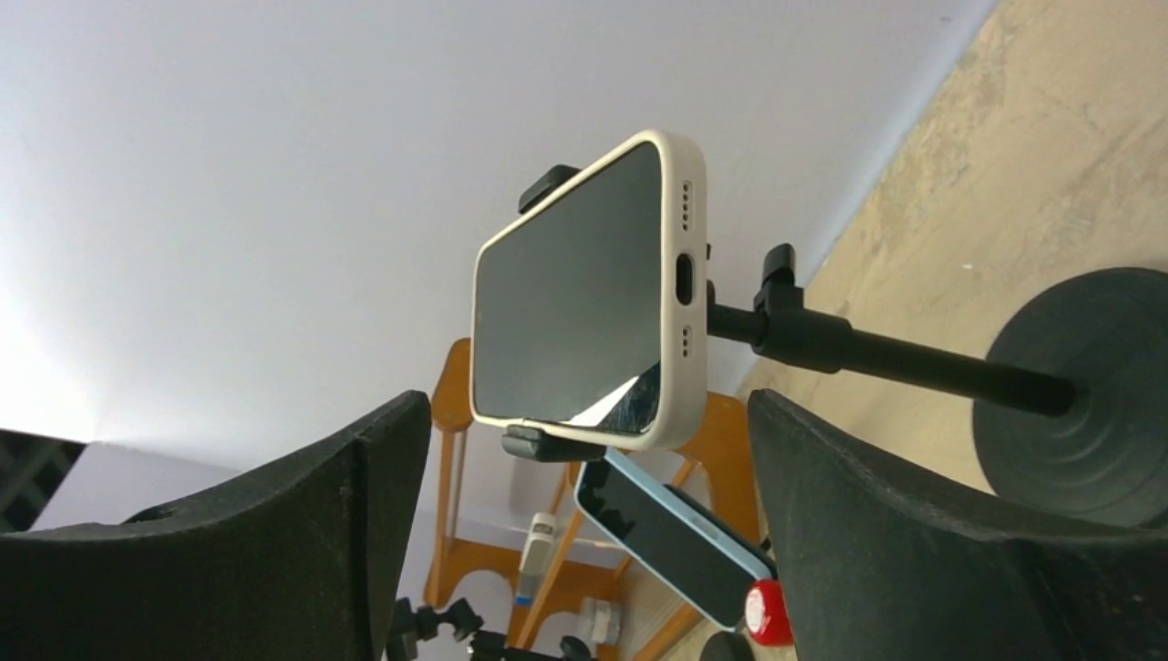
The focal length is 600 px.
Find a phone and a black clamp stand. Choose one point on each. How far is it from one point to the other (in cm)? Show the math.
Phone: pixel (590, 274), depth: about 15.8 cm
Black clamp stand: pixel (1064, 389), depth: about 23.0 cm
Difference across the image: about 18.7 cm
Depth difference = 23.0 - 15.8 = 7.2 cm
Straight-line distance = sqrt(difference across the image^2 + depth difference^2) = sqrt(18.7^2 + 7.2^2) = 20.0 cm
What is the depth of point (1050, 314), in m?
0.254
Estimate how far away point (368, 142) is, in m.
0.503
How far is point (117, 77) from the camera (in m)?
0.480
